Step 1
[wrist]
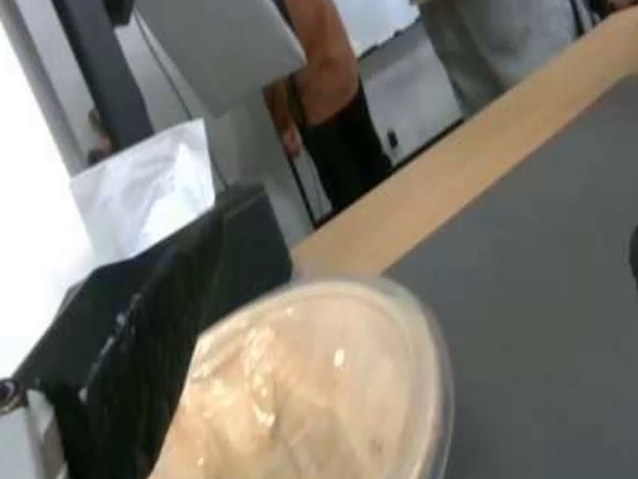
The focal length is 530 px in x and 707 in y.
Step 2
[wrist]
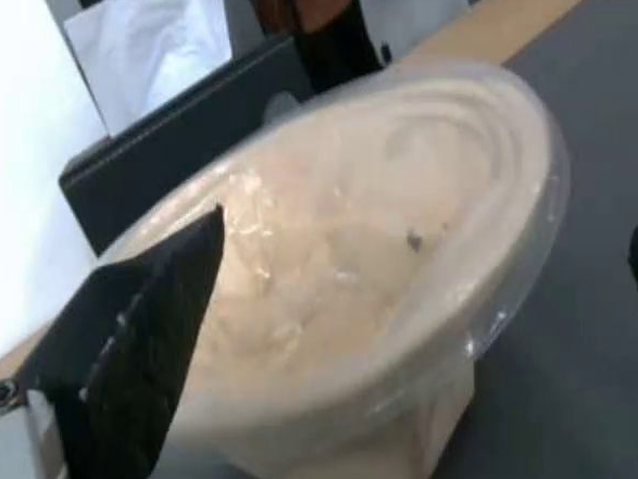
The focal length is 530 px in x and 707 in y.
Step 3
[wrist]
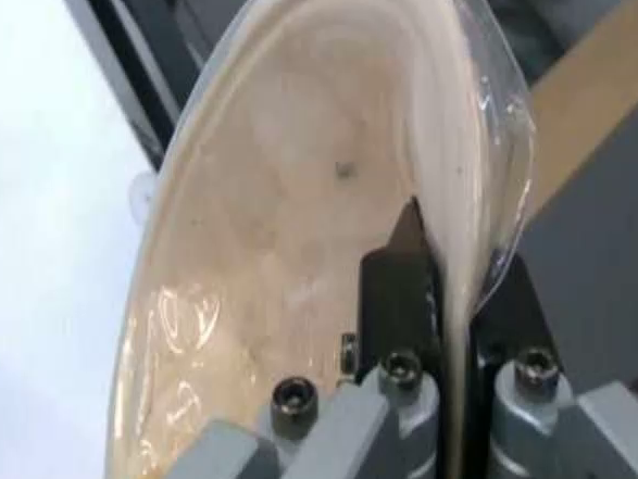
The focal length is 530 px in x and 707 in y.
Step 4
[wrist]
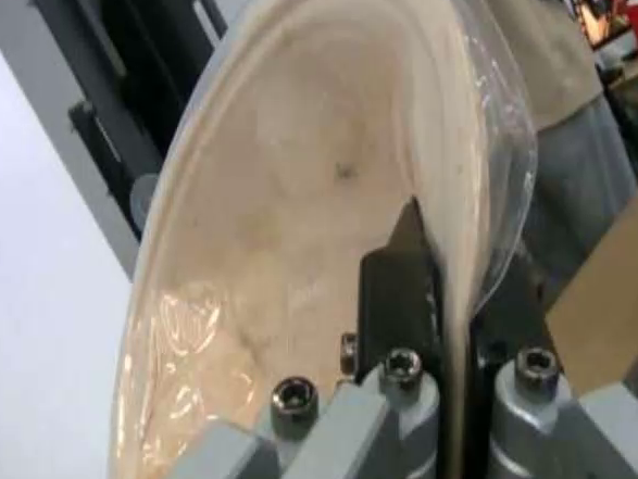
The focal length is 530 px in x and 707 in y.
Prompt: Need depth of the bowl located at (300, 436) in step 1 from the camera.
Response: Approx. 28.2 cm.

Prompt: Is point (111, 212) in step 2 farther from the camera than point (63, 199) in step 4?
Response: No.

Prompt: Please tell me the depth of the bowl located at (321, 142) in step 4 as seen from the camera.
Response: Approx. 18.2 cm.

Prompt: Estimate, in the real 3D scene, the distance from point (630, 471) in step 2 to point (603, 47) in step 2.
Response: Approx. 31.4 cm.

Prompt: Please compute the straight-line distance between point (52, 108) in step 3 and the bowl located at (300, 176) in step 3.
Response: Approx. 45.2 cm.

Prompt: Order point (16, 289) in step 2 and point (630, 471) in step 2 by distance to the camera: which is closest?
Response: Point (630, 471) in step 2.

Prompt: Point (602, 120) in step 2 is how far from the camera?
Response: Approx. 30.2 cm.

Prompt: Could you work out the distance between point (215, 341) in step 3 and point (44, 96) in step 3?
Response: Approx. 43.9 cm.

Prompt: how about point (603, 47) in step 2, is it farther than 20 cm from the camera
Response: Yes.

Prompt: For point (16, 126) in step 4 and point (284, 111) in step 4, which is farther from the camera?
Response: Point (16, 126) in step 4.

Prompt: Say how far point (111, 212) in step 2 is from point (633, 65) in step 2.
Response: Approx. 38.8 cm.

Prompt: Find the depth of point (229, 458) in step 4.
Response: Approx. 8.2 cm.

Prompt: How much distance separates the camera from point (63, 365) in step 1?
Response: Approx. 8.3 cm.

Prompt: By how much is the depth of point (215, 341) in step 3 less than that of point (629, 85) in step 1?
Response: 36.1 cm.

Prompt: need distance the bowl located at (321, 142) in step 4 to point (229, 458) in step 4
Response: Approx. 11.3 cm.

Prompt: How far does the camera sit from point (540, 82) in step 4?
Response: Approx. 114.0 cm.

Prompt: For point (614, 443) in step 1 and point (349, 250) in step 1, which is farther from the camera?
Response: Point (349, 250) in step 1.

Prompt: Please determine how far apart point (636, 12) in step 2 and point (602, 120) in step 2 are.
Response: Approx. 16.3 cm.

